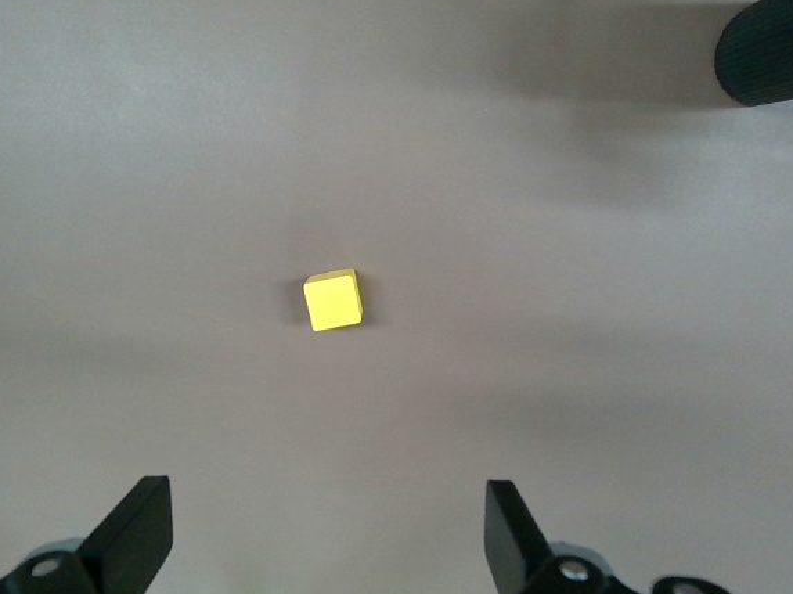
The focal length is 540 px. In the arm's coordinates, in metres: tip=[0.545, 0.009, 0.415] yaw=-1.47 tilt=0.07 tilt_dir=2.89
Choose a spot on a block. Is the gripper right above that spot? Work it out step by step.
Block: at (332, 302)
Going straight down, the gripper lands at: (364, 283)
Error right in the picture ≈ -0.029 m
Error up in the picture ≈ -0.011 m
Picture right, in the arm's axes = (cos(yaw), sin(yaw)) = (cos(-1.47), sin(-1.47)) = (0.101, -0.995)
Picture up, in the arm's axes = (-sin(yaw), cos(yaw)) = (0.995, 0.101)
Move = error right * picture right + error up * picture up = -0.029 * (0.101, -0.995) + (-0.011) * (0.995, 0.101) = (-0.014, 0.028) m
Target = tip + move = (0.545, 0.009) + (-0.014, 0.028) = (0.531, 0.037) m
Distance to move = sqrt((-0.014)^2 + 0.028^2) = 0.031 m
Lined up (within 0.02 m)? 0.031 >= 0.02, so no
